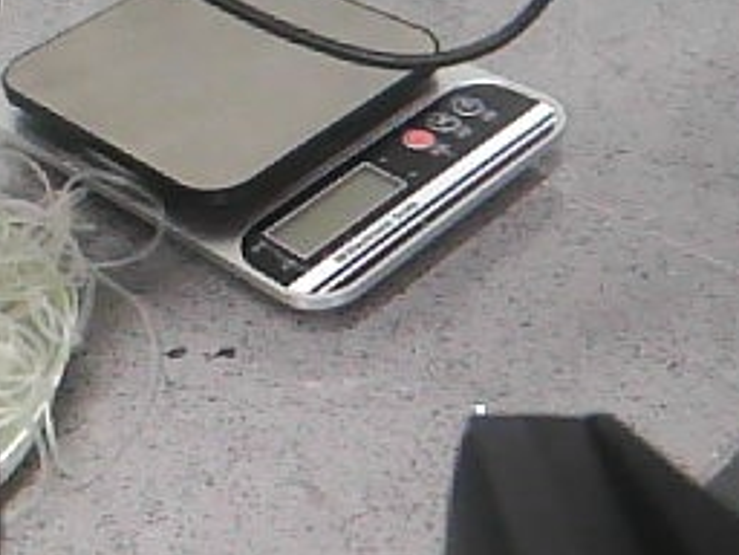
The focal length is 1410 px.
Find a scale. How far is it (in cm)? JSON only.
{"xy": [290, 163], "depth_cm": 51.2}
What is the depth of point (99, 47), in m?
0.584
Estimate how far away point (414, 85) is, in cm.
55.1
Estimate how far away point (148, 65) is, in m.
0.569
